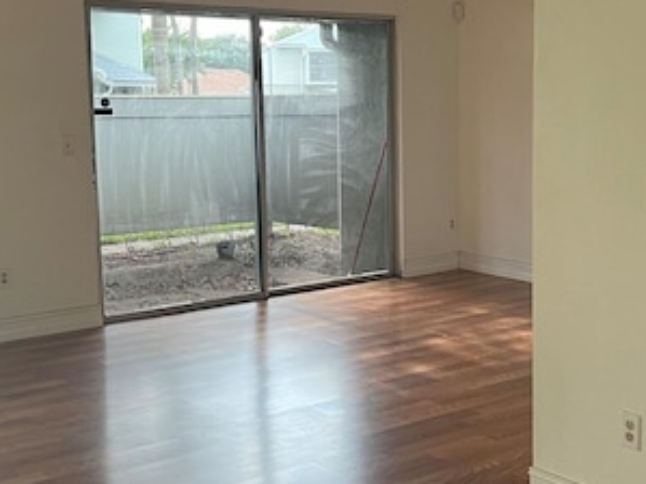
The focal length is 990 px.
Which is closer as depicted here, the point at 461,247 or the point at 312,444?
the point at 312,444

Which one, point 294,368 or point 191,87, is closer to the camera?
point 294,368

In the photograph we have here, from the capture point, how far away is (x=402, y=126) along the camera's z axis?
24.5ft

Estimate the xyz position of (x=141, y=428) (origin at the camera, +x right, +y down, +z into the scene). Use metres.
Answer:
(-0.77, 0.80, 4.36)

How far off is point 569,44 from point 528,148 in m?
4.19

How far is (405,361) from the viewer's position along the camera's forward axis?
17.3 ft

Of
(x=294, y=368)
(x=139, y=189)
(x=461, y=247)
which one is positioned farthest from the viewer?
(x=461, y=247)

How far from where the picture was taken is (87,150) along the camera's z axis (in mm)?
6135

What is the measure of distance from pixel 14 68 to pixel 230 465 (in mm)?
3041

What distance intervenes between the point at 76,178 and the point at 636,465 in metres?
4.11

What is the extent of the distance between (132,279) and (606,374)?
4.09 m

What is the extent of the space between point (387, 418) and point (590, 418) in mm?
1360

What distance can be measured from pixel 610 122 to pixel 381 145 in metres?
4.63

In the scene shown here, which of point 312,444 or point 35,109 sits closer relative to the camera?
point 312,444

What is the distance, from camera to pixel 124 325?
6.33m

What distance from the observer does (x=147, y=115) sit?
21.1 ft

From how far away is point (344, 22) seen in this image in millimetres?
7189

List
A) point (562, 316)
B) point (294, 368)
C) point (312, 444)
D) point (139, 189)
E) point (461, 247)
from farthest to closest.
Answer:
point (461, 247), point (139, 189), point (294, 368), point (312, 444), point (562, 316)

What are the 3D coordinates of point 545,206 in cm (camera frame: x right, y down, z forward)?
(73, -12, 318)

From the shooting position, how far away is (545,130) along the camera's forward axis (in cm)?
314

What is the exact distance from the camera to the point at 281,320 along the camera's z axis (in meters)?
6.35

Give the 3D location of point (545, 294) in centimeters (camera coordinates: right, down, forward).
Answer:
(73, 17, 321)

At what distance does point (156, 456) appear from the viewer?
3999 millimetres
